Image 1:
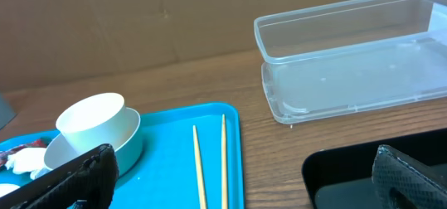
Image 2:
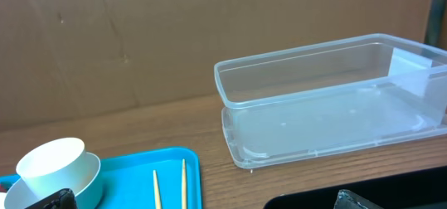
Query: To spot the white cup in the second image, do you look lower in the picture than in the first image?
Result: yes
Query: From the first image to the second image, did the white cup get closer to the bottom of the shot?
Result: yes
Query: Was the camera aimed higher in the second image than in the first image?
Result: yes
